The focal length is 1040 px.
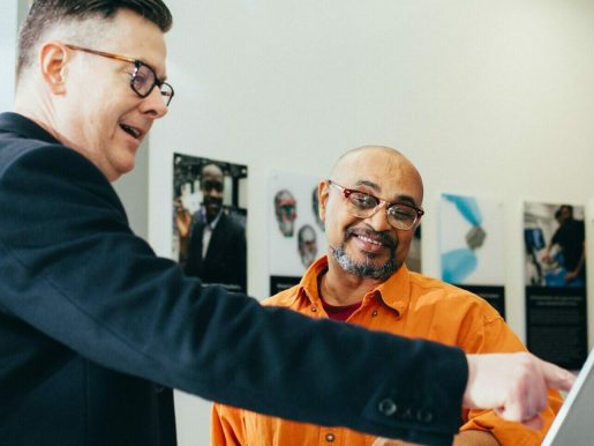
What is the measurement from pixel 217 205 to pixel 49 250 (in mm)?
3069

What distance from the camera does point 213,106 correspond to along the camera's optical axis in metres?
4.27

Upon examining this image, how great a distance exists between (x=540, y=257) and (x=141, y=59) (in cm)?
445

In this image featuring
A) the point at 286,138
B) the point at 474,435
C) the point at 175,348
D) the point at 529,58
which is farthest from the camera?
the point at 529,58

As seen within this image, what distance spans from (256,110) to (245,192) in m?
0.37

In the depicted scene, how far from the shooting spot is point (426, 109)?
17.0ft

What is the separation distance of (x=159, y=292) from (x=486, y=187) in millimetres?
4487

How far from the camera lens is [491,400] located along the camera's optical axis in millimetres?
1118

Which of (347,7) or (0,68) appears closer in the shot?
(0,68)

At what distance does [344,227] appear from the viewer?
2.52m

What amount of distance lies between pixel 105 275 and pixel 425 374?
359mm

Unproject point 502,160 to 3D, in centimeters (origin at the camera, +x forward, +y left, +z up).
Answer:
(556, -109, 33)

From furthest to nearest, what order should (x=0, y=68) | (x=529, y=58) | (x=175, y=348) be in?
(x=529, y=58), (x=0, y=68), (x=175, y=348)

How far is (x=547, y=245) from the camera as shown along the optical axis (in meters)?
5.70

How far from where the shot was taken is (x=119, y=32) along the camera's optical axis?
1.50 m

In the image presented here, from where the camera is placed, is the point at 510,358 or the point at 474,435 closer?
the point at 510,358

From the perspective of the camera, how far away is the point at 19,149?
123 cm

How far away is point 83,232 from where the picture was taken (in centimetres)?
115

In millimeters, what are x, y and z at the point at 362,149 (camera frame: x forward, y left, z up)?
(2573, -162, 181)

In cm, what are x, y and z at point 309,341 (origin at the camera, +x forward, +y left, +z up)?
(111, -1, -13)

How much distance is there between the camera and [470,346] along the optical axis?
92.3 inches

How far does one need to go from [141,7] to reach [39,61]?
169mm
